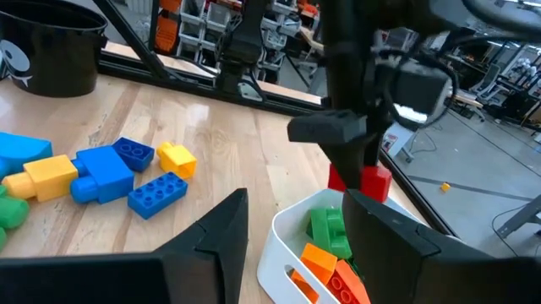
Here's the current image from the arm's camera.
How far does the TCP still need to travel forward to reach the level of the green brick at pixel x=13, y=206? 12.0 centimetres more.
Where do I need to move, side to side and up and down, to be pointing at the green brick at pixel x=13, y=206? 24.8 centimetres to the left and 7.7 centimetres down.
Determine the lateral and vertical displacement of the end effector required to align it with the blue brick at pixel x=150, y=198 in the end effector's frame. To center the blue brick at pixel x=150, y=198 on the tool axis, the gripper moves 15.1 centimetres to the left and 10.3 centimetres down.
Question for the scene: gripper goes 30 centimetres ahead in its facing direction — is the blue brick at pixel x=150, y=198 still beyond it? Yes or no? No
